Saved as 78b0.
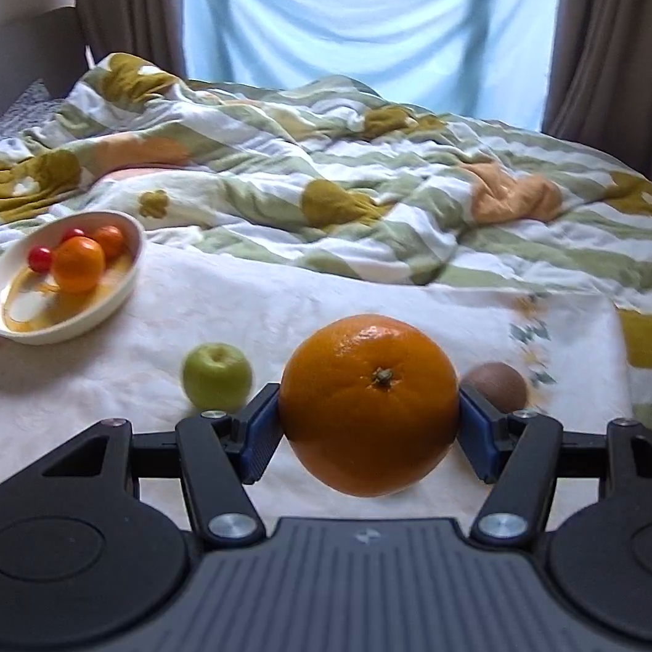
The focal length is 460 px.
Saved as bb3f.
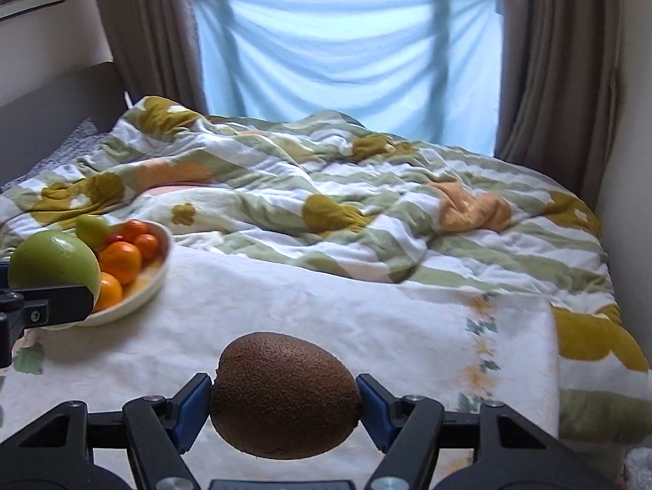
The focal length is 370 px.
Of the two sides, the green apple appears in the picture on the left.
